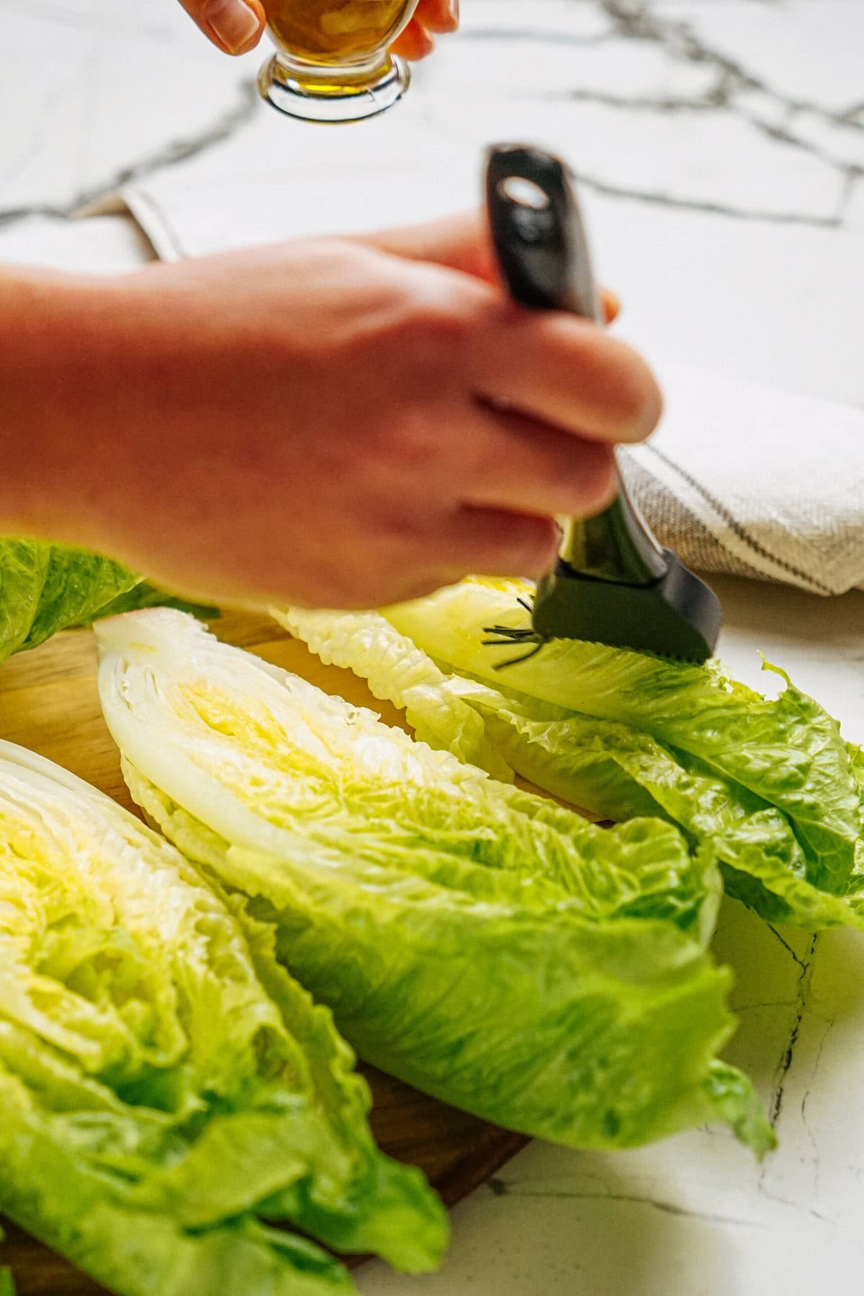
The camera sees pixel x=440, y=955 at a depth of 0.465 meters.
The z-distance from the camera to the brush head is 0.534 meters.
The z-distance from the camera to the halved romaine lettuce near x=434, y=897 is 0.474 meters.
When pixel x=602, y=686 and pixel x=467, y=356 are compared by distance to the camera, the closer is pixel x=467, y=356.
Depth comparison of the brush handle and pixel x=749, y=839: the farther is pixel x=749, y=839.
Measured in 3D, the distance from the halved romaine lettuce near x=434, y=897 to the brush handle near x=564, y=286 is 0.142 meters.
Taking depth into account, pixel x=749, y=839 and the brush head near x=631, y=612 are 0.066 meters apart.
